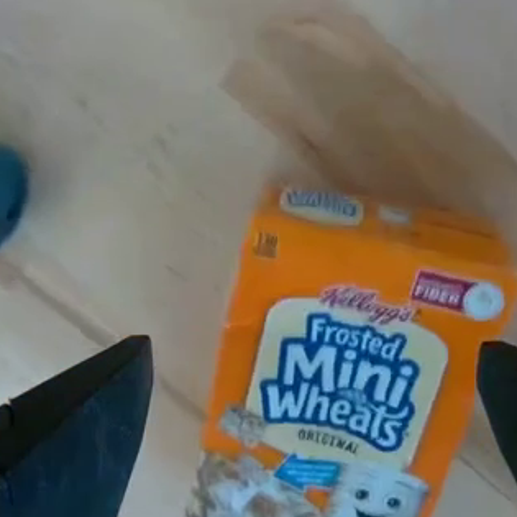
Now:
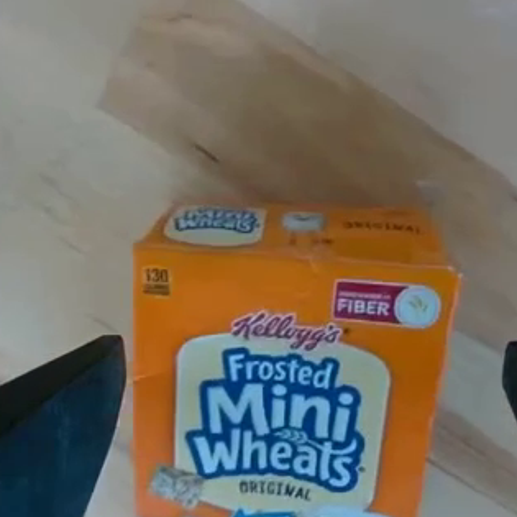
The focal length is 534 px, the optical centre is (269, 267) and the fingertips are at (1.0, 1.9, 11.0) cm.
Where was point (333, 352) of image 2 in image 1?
[404, 329]
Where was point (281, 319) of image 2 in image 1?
[365, 294]
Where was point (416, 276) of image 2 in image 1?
[487, 275]
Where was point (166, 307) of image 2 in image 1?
[269, 268]
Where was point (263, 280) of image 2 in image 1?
[357, 259]
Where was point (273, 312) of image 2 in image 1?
[359, 287]
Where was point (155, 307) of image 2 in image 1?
[259, 267]
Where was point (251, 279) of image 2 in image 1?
[347, 256]
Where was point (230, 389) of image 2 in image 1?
[308, 348]
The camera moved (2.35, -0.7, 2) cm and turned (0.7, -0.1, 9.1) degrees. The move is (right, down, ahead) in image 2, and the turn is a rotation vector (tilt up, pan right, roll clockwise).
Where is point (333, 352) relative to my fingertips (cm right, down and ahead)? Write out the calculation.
Match in image 1: (404, 329)
Lens distortion: small
Corrected for the turn = (404, 329) rotated by (-0.7, 0.1, -9.1) degrees = (414, 313)
Disparity in x = 414 - 333 = 81 px
Pixels from centre = 414 - 269 = 145 px
Depth = (focal length * move right - pixels from centre * move ahead) / disparity = (534 * 2.35 - 145 * 2) / 81 = (1254.9 - 290) / 81 = 964.9 / 81 = 11.9 cm
Right of the camera = (x - centre x) * depth / focal length = (333 - 269) * 11.9 / 534 = 1.4 cm
Down from the camera = (y - centre y) * depth / focal length = (352 - 267) * 11.9 / 534 = 1.9 cm
Offset = (right, down, depth) - fingertips = (1.4, 1.9, 11.9) - (1.0, 1.9, 11.0) = (0.4, 0.0, 0.9) cm
Between the fingers? maybe
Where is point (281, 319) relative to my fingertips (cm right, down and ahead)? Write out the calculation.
Match in image 1: (365, 294)
Lens distortion: small
Corrected for the turn = (365, 294) rotated by (-0.7, 0.1, -9.1) degrees = (370, 285)
Disparity in x = 370 - 281 = 89 px
Pixels from centre = 370 - 269 = 101 px
Depth = (focal length * move right - pixels from centre * move ahead) / disparity = (534 * 2.35 - 101 * 2) / 89 = (1254.9 - 202) / 89 = 1052.9 / 89 = 11.8 cm
Right of the camera = (x - centre x) * depth / focal length = (281 - 269) * 11.8 / 534 = 0.3 cm
Down from the camera = (y - centre y) * depth / focal length = (319 - 267) * 11.8 / 534 = 1.1 cm
Offset = (right, down, depth) - fingertips = (0.3, 1.1, 11.8) - (1.0, 1.9, 11.0) = (-0.7, -0.8, 0.8) cm
Between the fingers? maybe
